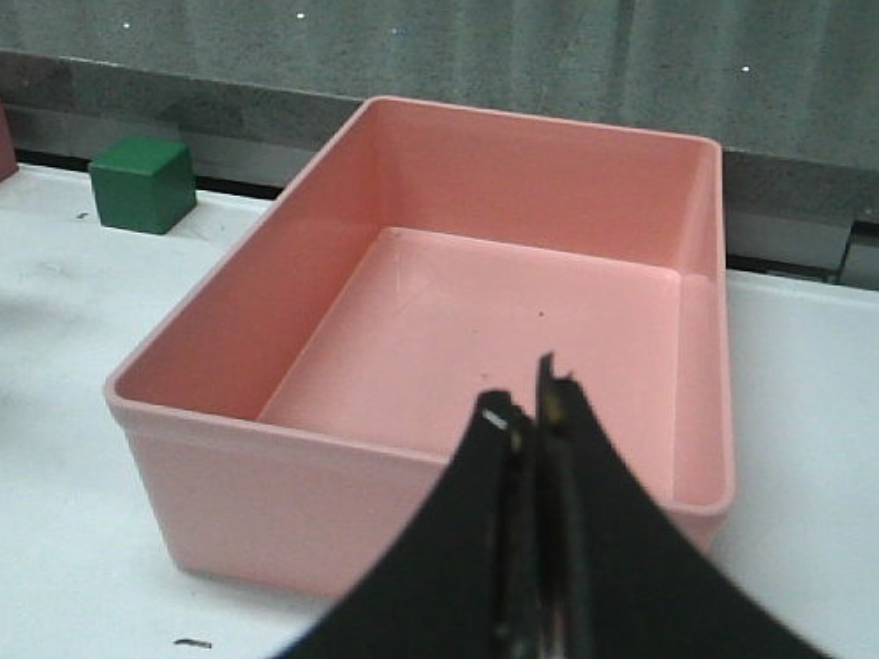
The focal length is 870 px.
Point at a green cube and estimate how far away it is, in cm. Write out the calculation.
Location: (143, 184)
Edges: (141, 138), (141, 231)
Size in the image = 231 - 138 = 93 px
True size: about 6.7 cm
Depth = focal length * true size / size in the image = 870 * 6.7 / 93 = 62.7 cm
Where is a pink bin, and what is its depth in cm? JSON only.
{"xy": [453, 244], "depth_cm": 61.3}
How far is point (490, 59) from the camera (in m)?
0.694
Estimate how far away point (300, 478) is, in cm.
32.5
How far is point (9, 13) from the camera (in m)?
0.708
